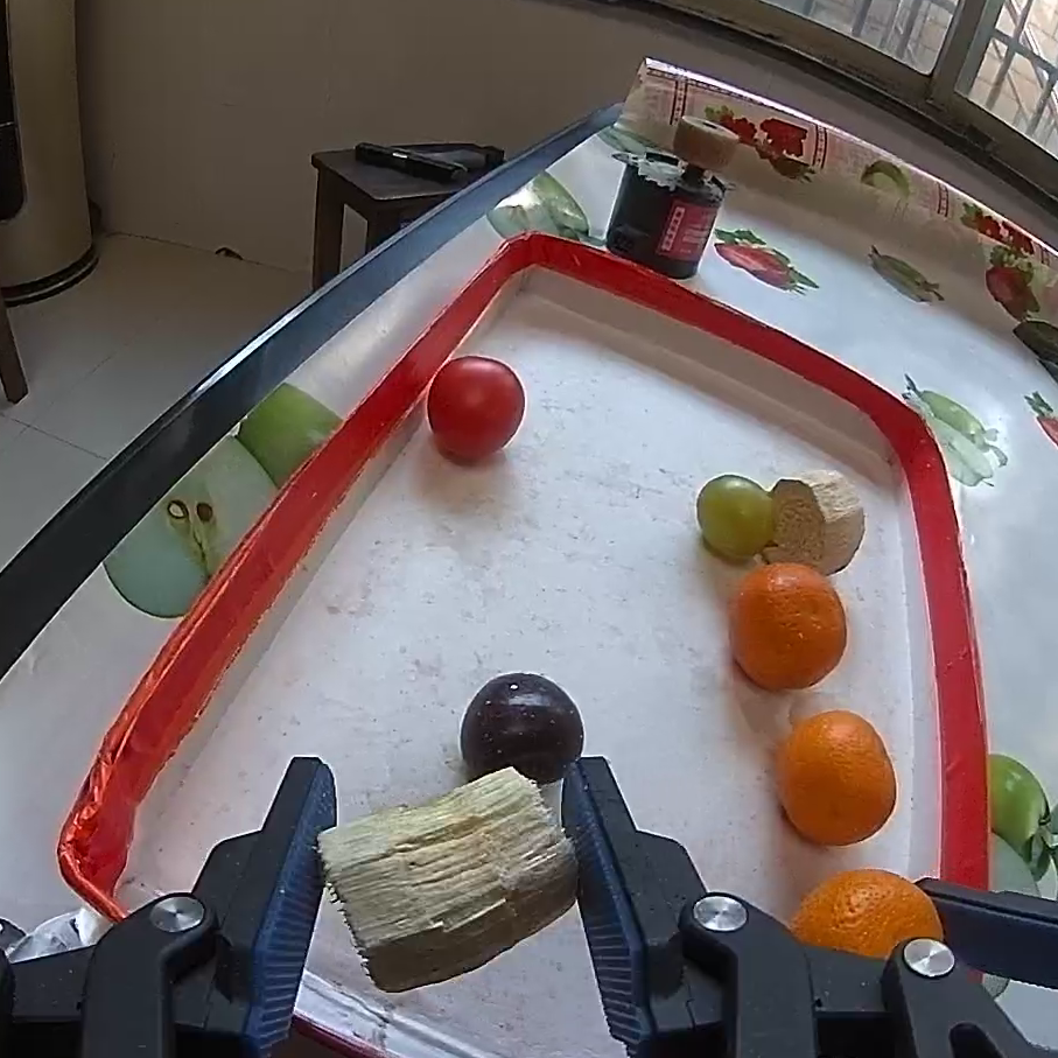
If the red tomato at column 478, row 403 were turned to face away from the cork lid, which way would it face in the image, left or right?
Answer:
Left.
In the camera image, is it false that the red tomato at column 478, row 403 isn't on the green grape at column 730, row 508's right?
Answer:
No.
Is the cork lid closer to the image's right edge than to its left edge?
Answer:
Yes.
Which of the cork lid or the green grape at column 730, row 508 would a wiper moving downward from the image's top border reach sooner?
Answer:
The cork lid.
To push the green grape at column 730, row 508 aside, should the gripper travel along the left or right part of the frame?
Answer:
Right.
